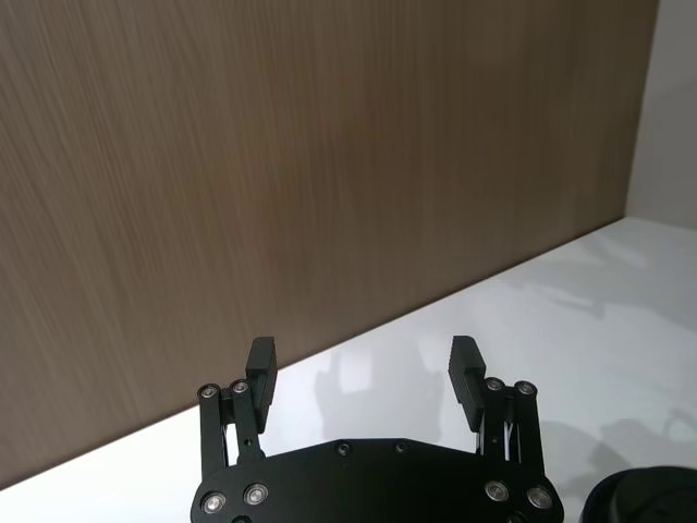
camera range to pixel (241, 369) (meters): 0.422
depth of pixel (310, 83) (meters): 0.370
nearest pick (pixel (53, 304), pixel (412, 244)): pixel (53, 304)
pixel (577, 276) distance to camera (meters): 0.565
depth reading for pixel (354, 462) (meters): 0.122
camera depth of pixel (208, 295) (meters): 0.380
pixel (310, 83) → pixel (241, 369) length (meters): 0.276
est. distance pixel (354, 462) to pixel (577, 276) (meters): 0.539
